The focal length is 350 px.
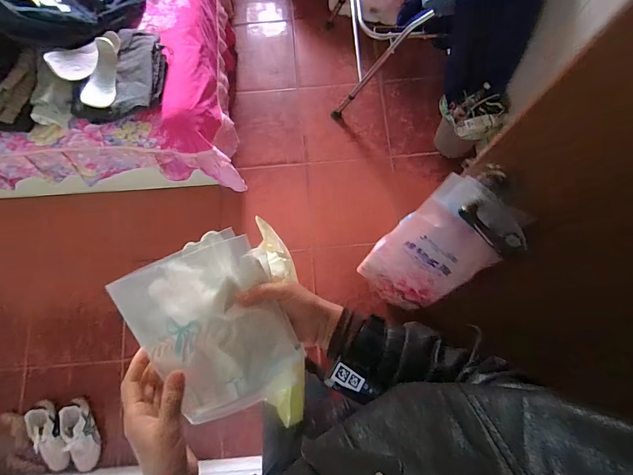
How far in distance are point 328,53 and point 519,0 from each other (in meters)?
0.868

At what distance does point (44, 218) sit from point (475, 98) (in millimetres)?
1789

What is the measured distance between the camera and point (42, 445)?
48.95 inches

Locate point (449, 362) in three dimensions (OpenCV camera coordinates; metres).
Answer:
(0.156, 0.145, 0.414)

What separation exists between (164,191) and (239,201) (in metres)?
0.344

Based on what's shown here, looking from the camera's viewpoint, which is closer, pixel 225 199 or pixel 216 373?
pixel 216 373

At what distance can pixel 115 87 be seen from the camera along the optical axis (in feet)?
3.419

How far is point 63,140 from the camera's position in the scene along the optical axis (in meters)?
1.099

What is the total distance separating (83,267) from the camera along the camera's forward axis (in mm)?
1539

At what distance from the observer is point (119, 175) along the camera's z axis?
131.5cm

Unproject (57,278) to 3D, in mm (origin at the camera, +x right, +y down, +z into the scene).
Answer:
(-1094, 174, 1500)

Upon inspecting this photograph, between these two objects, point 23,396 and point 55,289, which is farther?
point 55,289

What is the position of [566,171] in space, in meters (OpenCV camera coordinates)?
(0.279, -0.073, 0.397)

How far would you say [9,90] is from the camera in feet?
3.305

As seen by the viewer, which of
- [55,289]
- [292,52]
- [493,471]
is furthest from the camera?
[292,52]

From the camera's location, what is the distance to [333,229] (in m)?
1.558

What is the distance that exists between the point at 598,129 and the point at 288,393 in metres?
0.492

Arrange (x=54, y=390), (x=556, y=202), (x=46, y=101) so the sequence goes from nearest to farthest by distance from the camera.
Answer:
(x=556, y=202) < (x=46, y=101) < (x=54, y=390)

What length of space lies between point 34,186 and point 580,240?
1713 mm

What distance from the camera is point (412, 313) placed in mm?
1356

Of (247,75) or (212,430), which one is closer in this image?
(212,430)

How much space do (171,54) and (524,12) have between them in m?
1.102

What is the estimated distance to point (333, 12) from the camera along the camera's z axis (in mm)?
1667
